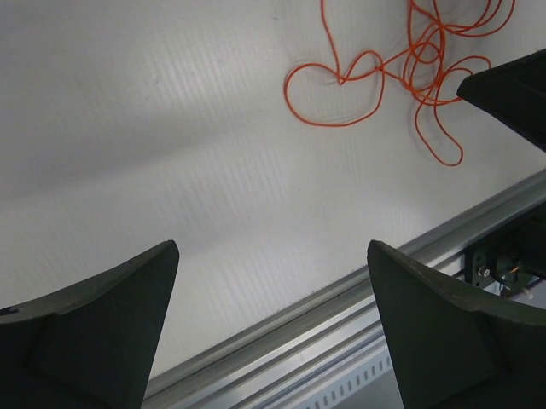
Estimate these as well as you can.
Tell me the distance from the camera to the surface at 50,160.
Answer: Roughly 189 mm.
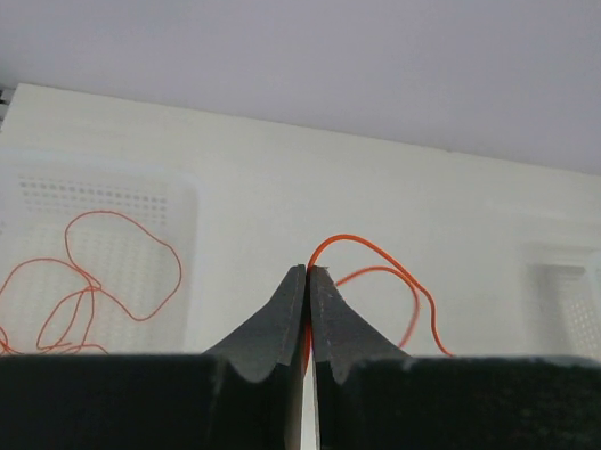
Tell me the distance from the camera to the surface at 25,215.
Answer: Roughly 552 mm.
